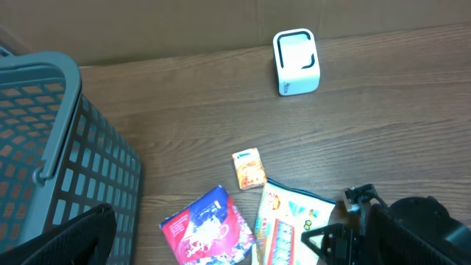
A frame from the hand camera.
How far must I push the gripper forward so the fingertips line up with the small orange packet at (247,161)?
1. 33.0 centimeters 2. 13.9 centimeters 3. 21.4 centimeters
1. 33.0 centimeters
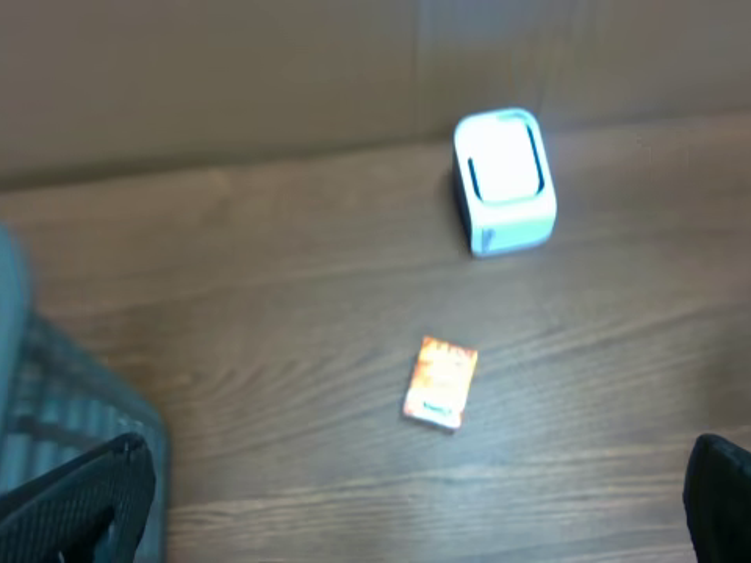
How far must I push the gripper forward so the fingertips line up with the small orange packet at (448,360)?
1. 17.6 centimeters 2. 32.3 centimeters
2. 32.3 centimeters
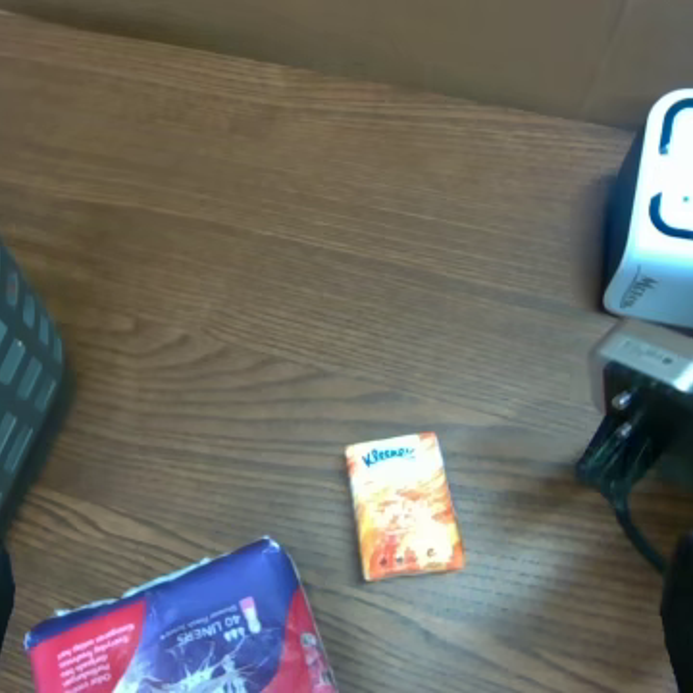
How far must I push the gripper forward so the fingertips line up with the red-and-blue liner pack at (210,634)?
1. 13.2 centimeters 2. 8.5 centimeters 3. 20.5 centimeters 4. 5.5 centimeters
1. 13.2 centimeters
